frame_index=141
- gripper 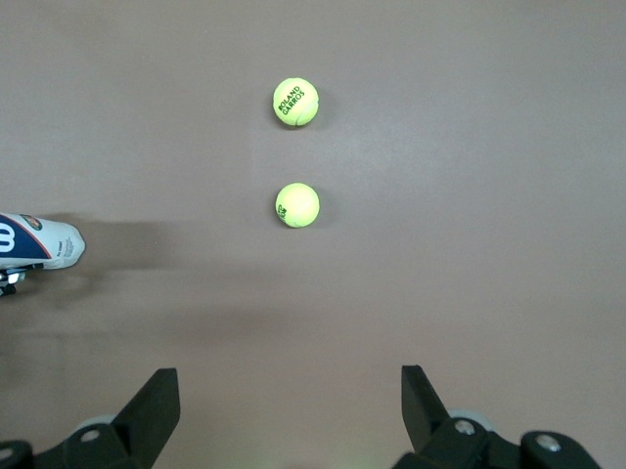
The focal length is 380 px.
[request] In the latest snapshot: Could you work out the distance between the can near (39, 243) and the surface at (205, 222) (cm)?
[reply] Roughly 22.5 cm
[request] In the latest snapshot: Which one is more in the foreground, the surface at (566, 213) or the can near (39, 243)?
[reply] The can near (39, 243)
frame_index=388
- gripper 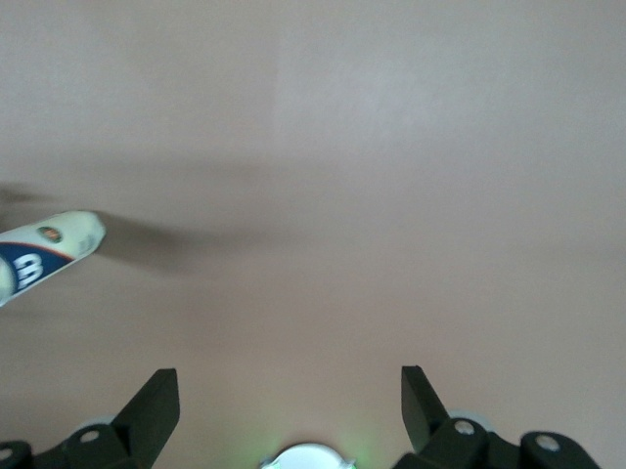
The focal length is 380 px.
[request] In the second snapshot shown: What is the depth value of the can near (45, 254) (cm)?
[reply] Roughly 46.7 cm
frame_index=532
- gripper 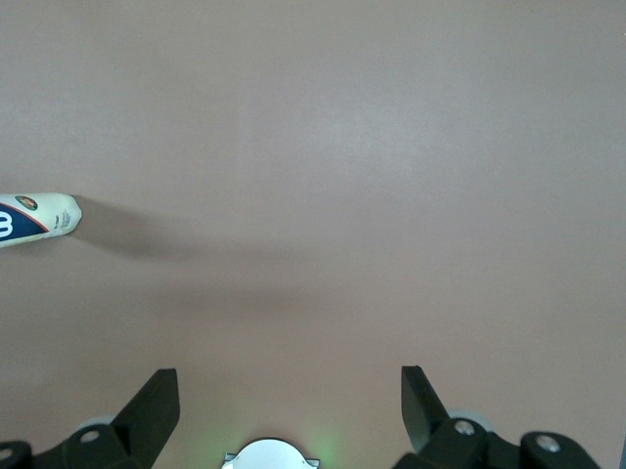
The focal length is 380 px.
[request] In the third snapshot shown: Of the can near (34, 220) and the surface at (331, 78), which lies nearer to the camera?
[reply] The can near (34, 220)
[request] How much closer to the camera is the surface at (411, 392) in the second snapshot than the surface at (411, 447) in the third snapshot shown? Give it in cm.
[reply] 58.5 cm
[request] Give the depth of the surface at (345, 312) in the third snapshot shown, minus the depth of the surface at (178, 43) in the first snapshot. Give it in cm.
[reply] 9.3 cm
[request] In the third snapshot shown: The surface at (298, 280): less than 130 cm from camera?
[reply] Yes
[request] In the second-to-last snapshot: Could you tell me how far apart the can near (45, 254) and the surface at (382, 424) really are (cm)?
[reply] Roughly 62.6 cm
